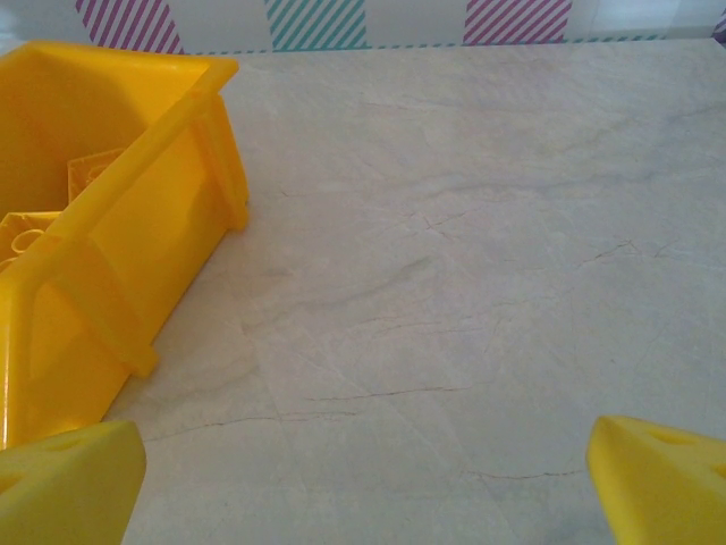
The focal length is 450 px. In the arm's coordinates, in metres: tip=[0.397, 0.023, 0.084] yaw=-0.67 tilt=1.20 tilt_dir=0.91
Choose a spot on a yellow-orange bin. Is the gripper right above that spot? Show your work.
Yellow-orange bin: at (126, 251)
Spot straight below the gripper: (373, 528)
Gap right in the picture ≈ -0.087 m
Gap up in the picture ≈ 0.079 m
Picture right, in the arm's axes = (cos(yaw), sin(yaw)) = (cos(-0.67), sin(-0.67)) = (0.784, -0.621)
Picture up, in the arm's axes = (-sin(yaw), cos(yaw)) = (0.621, 0.784)
Move = gap right × picture right + gap up × picture up = -0.087 × (0.784, -0.621) + 0.079 × (0.621, 0.784) = (-0.019, 0.116) m
Target = tip + move = (0.397, 0.023) + (-0.019, 0.116) = (0.378, 0.139) m
Length of the move = √((-0.019)² + 0.116²) = 0.118 m
Lined up (within 0.02 m)? 0.118 ≥ 0.02, so no
